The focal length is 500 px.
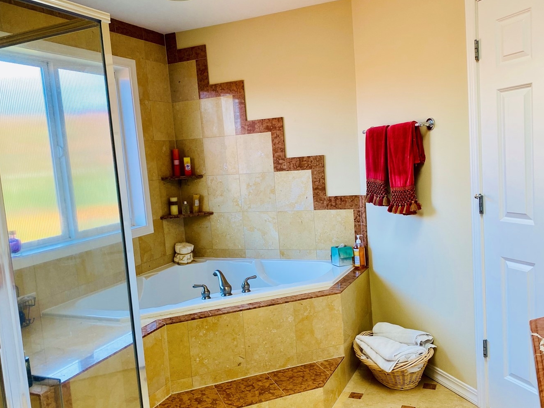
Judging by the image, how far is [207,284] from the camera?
12.2 ft

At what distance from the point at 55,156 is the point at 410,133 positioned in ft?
6.22

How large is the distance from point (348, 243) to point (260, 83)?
130 cm

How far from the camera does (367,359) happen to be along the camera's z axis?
9.07ft

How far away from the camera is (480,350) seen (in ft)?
8.21

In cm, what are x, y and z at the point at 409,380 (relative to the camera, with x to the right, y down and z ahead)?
(76, 97, 271)

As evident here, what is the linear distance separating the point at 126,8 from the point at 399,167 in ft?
6.35

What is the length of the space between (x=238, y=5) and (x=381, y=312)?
2216 millimetres

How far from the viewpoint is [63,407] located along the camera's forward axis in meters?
1.49

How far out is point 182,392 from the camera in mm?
2548

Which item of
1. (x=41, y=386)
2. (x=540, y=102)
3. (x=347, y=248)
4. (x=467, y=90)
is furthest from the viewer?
(x=347, y=248)

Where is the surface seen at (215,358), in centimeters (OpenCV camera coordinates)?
(-30, 82, 260)

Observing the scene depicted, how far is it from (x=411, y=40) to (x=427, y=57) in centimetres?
17

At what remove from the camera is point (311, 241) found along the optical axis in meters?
3.55

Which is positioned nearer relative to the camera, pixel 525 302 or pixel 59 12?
pixel 59 12

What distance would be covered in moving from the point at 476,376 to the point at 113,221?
2.02m

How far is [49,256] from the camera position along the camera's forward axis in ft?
4.78

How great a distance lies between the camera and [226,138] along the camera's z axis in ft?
12.1

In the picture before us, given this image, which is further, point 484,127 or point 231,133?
point 231,133

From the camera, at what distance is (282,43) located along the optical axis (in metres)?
3.49

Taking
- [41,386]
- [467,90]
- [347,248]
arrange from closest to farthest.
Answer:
[41,386]
[467,90]
[347,248]

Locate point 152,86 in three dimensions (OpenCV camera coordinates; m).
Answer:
(-0.87, -0.86, 3.65)
